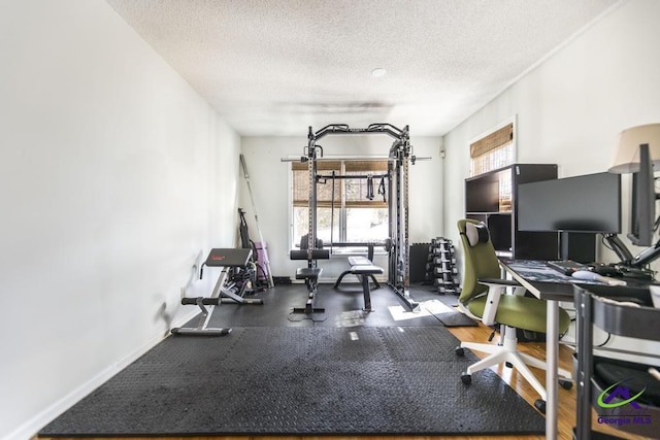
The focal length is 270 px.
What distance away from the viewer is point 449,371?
6.55ft

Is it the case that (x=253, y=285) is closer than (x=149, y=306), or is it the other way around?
(x=149, y=306)

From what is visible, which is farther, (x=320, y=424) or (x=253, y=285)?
(x=253, y=285)

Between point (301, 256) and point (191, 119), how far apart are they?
2175 millimetres

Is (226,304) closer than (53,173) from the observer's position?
No

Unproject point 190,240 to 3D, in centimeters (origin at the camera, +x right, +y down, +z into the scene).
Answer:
(-162, 24, 310)

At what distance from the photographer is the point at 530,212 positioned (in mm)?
2354

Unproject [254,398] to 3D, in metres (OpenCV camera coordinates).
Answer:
(-0.48, 1.13, 1.70)

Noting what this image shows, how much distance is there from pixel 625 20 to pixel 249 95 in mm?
3385

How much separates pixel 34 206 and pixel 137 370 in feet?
4.42

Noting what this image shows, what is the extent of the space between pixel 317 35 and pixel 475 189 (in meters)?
2.59

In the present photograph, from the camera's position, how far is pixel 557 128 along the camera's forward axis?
2.46 m

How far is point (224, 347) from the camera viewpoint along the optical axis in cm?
238

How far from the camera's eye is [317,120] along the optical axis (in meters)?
4.14

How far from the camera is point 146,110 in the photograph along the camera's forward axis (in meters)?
2.35

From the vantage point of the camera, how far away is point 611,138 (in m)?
1.98

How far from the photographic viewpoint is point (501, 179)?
326 centimetres

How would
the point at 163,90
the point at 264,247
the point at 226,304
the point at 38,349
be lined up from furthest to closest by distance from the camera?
the point at 264,247
the point at 226,304
the point at 163,90
the point at 38,349

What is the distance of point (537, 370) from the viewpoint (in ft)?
6.55

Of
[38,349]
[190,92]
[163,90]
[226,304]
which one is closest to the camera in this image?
[38,349]

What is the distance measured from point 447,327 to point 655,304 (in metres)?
2.02

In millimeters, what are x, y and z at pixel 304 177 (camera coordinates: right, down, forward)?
(-469, -784, 4977)

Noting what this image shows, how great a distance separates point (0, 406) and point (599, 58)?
431 cm
